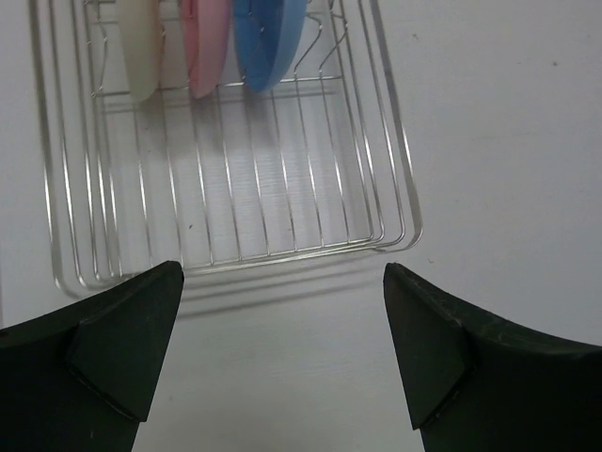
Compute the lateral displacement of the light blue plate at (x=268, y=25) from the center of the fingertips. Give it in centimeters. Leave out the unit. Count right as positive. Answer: -1.8
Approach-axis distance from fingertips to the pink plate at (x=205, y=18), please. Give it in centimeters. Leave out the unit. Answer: 20.6
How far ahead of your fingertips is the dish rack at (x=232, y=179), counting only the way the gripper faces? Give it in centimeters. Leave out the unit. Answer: 22.8
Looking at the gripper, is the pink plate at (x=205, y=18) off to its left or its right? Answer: left
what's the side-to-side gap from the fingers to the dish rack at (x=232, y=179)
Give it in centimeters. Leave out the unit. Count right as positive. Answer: -6.6
